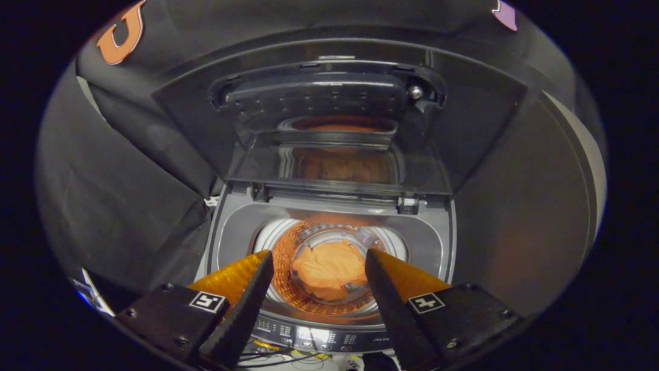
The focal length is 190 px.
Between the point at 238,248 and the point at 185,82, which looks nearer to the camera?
the point at 185,82

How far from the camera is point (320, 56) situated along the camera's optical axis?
99mm

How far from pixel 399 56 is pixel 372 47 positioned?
0.061 feet

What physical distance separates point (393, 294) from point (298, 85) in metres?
0.166

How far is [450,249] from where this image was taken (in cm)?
19.9

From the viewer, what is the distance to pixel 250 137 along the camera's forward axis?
0.176 m

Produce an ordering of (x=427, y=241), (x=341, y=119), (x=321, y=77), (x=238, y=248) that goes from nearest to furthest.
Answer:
(x=321, y=77) → (x=341, y=119) → (x=427, y=241) → (x=238, y=248)

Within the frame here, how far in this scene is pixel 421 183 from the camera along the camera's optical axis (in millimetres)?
206

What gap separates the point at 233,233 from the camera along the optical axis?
0.886ft

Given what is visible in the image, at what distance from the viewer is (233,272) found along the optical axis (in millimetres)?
104

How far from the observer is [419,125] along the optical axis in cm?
13.8

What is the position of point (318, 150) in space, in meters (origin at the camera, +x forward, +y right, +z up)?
(0.182, -0.010, 0.039)

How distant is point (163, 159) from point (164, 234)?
0.522 metres

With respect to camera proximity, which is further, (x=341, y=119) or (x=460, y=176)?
(x=460, y=176)

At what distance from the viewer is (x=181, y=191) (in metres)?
0.845

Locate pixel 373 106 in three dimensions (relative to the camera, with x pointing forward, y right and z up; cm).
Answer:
(12.9, 3.3, 6.6)

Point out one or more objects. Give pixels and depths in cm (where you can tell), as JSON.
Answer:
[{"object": "control panel", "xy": [318, 335]}, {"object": "top-loading washing machine", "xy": [444, 241], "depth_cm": 20.7}, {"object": "perforated drum", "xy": [295, 292]}, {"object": "orange garment", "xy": [327, 272]}]

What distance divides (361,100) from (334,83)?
2.4cm
